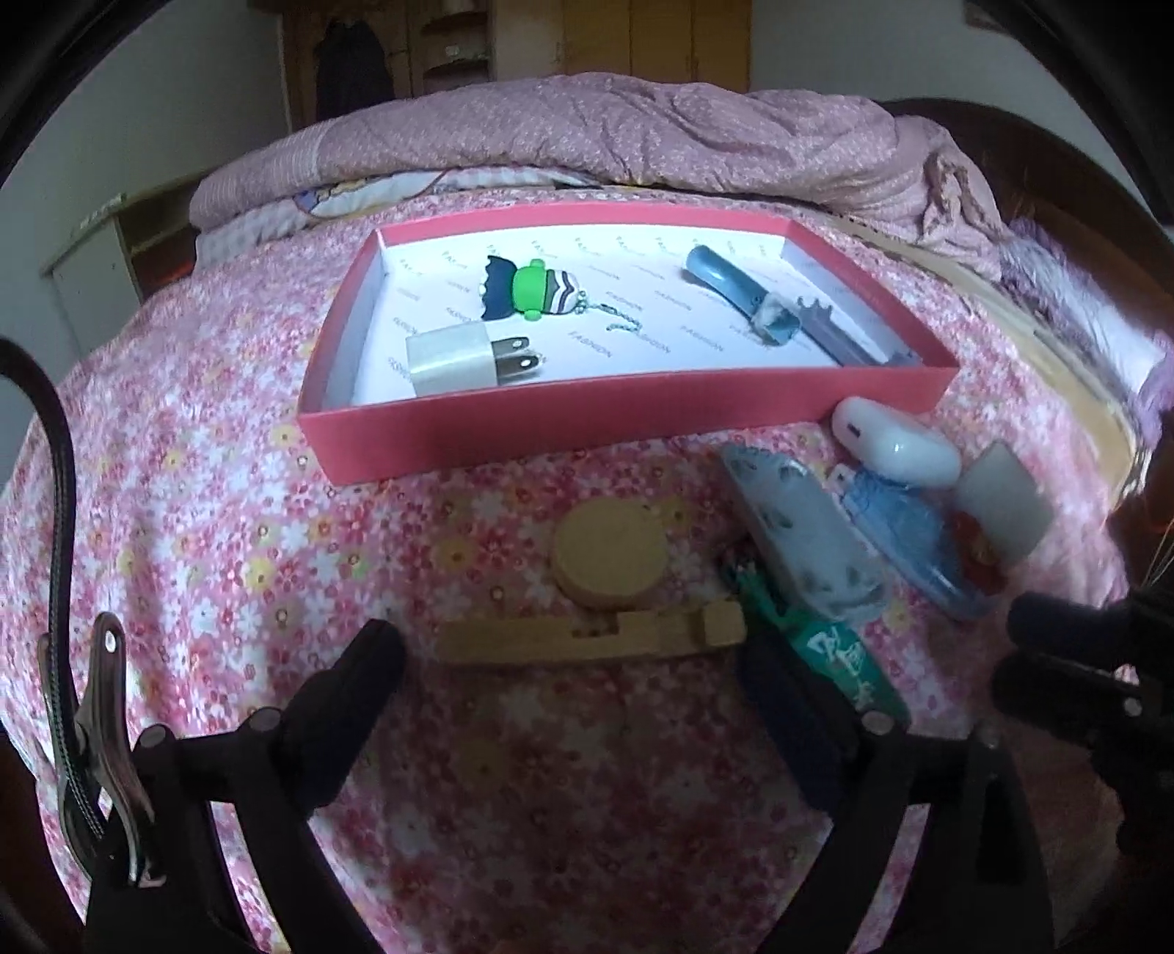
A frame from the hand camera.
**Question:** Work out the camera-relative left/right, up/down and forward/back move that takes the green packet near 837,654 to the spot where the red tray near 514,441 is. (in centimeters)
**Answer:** 8.9 left, 6.0 up, 4.1 forward

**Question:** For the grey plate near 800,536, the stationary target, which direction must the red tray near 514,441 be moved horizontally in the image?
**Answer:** right

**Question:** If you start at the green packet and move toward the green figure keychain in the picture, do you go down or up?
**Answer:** up

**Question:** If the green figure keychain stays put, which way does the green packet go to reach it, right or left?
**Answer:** left

